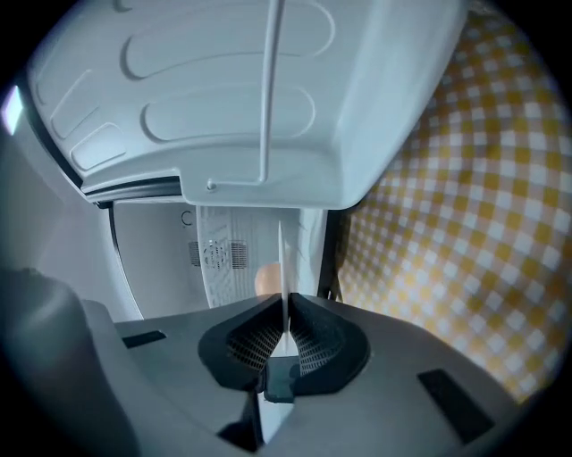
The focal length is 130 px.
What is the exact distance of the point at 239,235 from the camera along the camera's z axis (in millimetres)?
410

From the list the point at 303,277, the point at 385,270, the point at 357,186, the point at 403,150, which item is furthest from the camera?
the point at 303,277

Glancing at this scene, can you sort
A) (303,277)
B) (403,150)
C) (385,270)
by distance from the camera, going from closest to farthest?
(403,150), (385,270), (303,277)

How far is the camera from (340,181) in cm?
9.5

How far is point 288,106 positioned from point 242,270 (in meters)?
0.449

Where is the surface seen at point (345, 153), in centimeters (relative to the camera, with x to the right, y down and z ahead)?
(4.4, -5.6, 9.0)

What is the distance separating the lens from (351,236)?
0.685 ft

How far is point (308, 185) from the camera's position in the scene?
0.306ft

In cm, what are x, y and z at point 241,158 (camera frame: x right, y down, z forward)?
(-3.6, -5.5, 9.7)

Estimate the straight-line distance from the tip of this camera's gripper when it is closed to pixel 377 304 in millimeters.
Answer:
130

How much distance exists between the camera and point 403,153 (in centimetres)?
10.5

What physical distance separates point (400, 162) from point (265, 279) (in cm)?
19.5

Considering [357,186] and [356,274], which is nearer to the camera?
[357,186]

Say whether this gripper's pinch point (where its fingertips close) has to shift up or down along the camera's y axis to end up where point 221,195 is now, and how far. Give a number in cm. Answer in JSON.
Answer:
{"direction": "up", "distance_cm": 7.5}

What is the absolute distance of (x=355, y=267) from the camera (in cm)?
19.3

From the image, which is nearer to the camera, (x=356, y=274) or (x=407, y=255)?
(x=407, y=255)

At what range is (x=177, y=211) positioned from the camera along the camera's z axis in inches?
14.13

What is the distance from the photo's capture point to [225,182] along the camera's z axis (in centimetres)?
8.7

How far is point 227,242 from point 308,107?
1.340 ft

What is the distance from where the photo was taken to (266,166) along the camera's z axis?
0.076 metres

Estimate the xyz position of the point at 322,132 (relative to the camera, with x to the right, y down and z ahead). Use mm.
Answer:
(30, -81, 99)

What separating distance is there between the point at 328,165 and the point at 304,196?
0.117 ft

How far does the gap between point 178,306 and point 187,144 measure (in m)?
0.485

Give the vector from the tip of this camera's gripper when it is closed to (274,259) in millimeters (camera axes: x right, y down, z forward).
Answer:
(-32, 50, 327)

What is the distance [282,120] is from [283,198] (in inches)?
2.60

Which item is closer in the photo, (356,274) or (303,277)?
(356,274)

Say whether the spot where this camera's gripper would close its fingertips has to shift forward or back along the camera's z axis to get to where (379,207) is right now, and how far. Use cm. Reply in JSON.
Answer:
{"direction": "forward", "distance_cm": 4.2}
